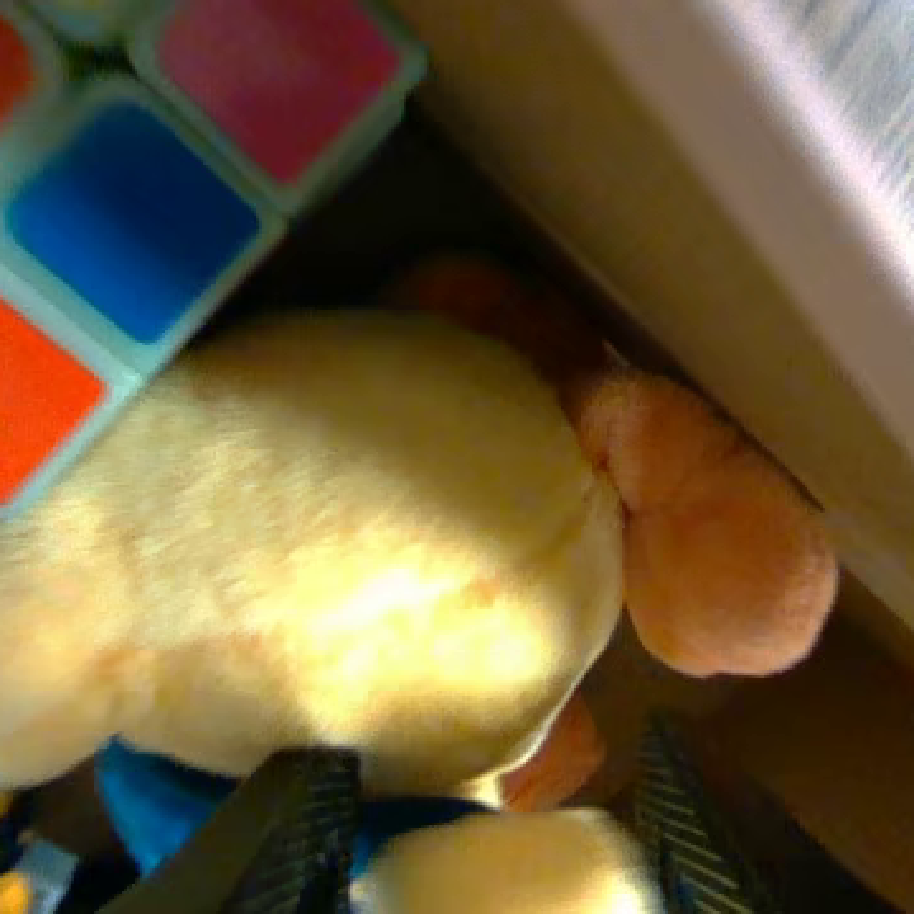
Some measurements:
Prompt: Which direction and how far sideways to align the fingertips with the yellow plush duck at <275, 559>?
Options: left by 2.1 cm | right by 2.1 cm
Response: left by 2.1 cm

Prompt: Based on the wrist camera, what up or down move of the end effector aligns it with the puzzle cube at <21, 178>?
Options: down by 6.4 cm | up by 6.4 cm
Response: up by 6.4 cm

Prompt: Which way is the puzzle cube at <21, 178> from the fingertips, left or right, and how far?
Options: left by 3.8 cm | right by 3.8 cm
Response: left by 3.8 cm

